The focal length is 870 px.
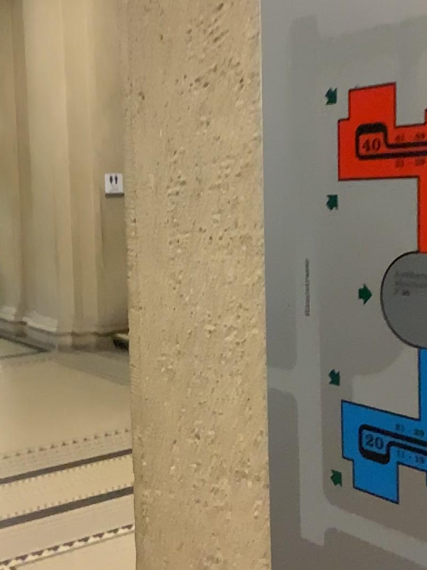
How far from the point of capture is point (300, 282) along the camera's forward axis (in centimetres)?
57

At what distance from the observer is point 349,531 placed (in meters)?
0.55

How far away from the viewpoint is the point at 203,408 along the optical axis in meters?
0.69

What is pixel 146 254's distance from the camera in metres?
0.73

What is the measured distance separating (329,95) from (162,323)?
10.4 inches

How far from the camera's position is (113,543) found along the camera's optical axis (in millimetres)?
3941

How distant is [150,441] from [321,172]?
314 millimetres

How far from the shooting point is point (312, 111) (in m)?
0.55

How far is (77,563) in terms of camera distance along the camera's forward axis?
375cm

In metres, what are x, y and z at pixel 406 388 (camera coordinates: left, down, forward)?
(-0.11, 0.06, 0.51)

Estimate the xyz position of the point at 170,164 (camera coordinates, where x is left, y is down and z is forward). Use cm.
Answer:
(3, -10, 69)

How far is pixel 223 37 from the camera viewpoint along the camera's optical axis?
2.06 feet

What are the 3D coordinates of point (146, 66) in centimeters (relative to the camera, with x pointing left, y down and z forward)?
(6, -18, 71)

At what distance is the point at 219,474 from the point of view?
2.25 feet
